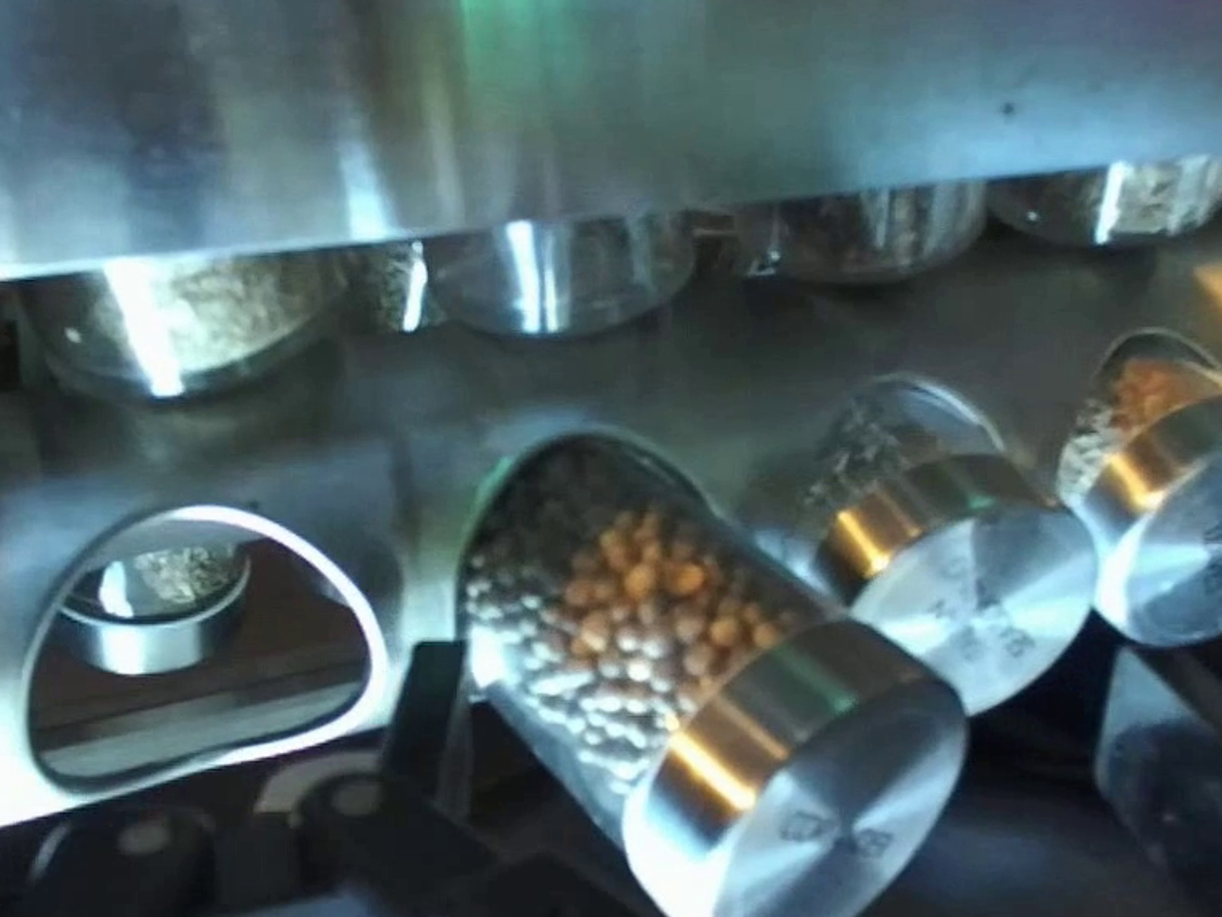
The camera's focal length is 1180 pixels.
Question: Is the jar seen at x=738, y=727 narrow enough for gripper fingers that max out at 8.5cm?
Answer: yes

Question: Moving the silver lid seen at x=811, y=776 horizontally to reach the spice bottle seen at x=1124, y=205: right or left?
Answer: right

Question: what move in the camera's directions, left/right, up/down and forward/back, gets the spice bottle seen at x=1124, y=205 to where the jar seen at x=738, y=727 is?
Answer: 6.8cm left; 7.3cm down; 5.4cm back

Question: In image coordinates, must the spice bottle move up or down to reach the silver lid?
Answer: down

